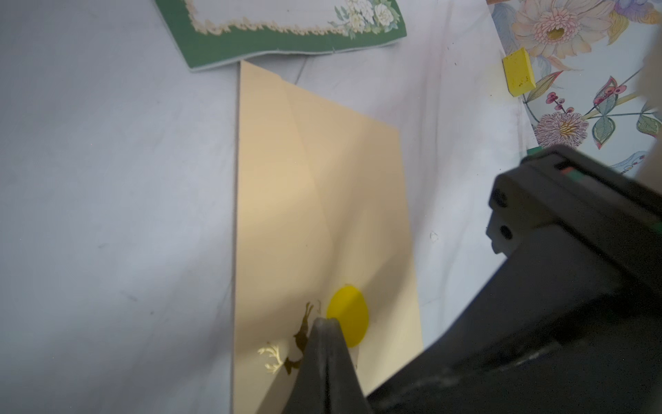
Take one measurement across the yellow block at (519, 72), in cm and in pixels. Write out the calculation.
Actual size ~ 6.7 cm
Edges: (514, 52), (524, 93)
Apparent size = sqrt((524 - 514)**2 + (93 - 52)**2) = 42 px
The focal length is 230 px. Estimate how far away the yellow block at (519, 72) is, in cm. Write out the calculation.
Distance from the camera = focal length * actual size / apparent size = 230 * 6.7 / 42 = 36.7 cm
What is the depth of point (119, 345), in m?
0.06
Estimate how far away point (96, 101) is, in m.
0.07
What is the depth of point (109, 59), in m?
0.07
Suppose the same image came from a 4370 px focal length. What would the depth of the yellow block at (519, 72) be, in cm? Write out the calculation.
Distance from the camera = focal length * actual size / apparent size = 4370 * 6.7 / 42 = 697.1 cm
